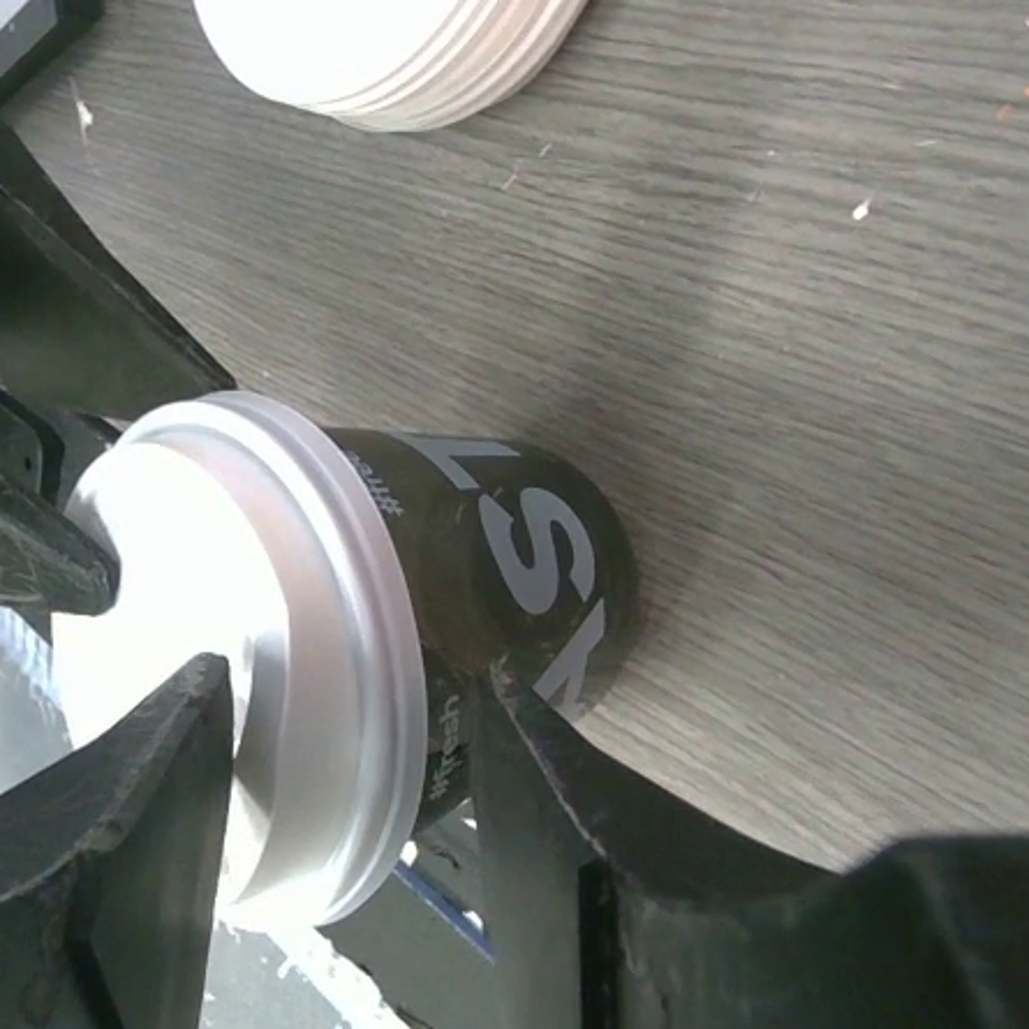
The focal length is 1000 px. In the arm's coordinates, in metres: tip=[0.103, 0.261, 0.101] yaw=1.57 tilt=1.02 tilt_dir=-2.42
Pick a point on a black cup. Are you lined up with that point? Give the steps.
Black cup: at (507, 530)
Going straight down, the gripper lands at: (349, 688)
Gap right in the image: about -0.004 m
Gap up in the image: about 0.019 m
Image right, in the arm's axes = (cos(yaw), sin(yaw)) = (cos(1.57), sin(1.57)) = (0.001, 1.000)
Image up, in the arm's axes = (-sin(yaw), cos(yaw)) = (-1.000, 0.001)
Move = gap right * image right + gap up * image up = -0.004 * (0.001, 1.000) + 0.019 * (-1.000, 0.001) = (-0.019, -0.004) m
Goal = tip + move = (0.103, 0.261) + (-0.019, -0.004) = (0.084, 0.257) m
Distance to move = sqrt((-0.019)^2 + (-0.004)^2) = 0.019 m
Lined up (within 0.02 m)? 0.019 < 0.02, so yes
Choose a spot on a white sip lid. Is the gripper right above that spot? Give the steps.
White sip lid: at (220, 498)
Going straight down, the gripper lands at: (349, 688)
Gap right in the image: about -0.016 m
Gap up in the image: about 0.028 m
Image right, in the arm's axes = (cos(yaw), sin(yaw)) = (cos(1.57), sin(1.57)) = (0.001, 1.000)
Image up, in the arm's axes = (-sin(yaw), cos(yaw)) = (-1.000, 0.001)
Move = gap right * image right + gap up * image up = -0.016 * (0.001, 1.000) + 0.028 * (-1.000, 0.001) = (-0.028, -0.016) m
Goal = tip + move = (0.103, 0.261) + (-0.028, -0.016) = (0.075, 0.245) m
Distance to move = sqrt((-0.028)^2 + (-0.016)^2) = 0.032 m
Lined up (within 0.02 m)? 0.032 >= 0.02, so no
